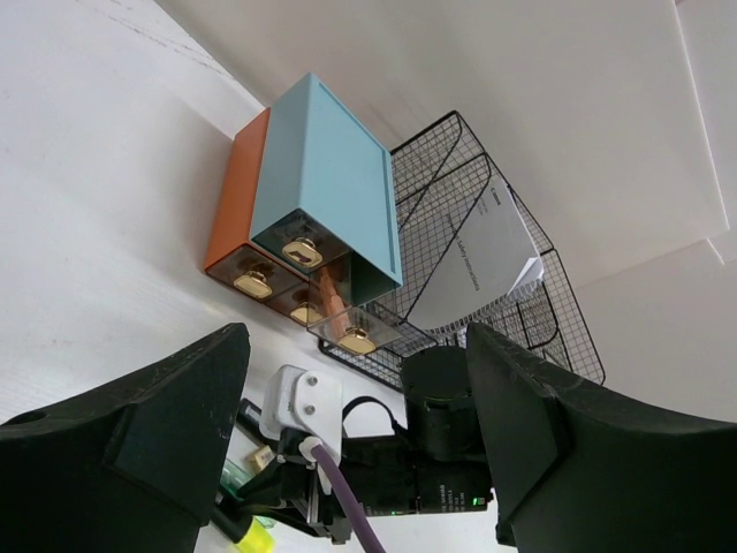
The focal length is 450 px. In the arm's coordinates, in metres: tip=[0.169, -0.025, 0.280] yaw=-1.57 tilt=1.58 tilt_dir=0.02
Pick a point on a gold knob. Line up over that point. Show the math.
Gold knob: pixel (251, 282)
Spot straight below the gripper: (20, 488)
Error right in the image ~ 0.103 m
Error up in the image ~ 0.215 m
Image right, in the arm's axes = (cos(yaw), sin(yaw)) = (cos(-1.57), sin(-1.57)) = (0.001, -1.000)
Image up, in the arm's axes = (-sin(yaw), cos(yaw)) = (1.000, 0.001)
Move = error right * image right + error up * image up = 0.103 * (0.001, -1.000) + 0.215 * (1.000, 0.001) = (0.215, -0.103) m
Target = tip + move = (0.169, -0.025) + (0.215, -0.103) = (0.384, -0.128) m
Distance to move = sqrt(0.215**2 + (-0.103)**2) = 0.238 m
Lined up before the move (within 0.02 m)? 0.238 >= 0.02, so no
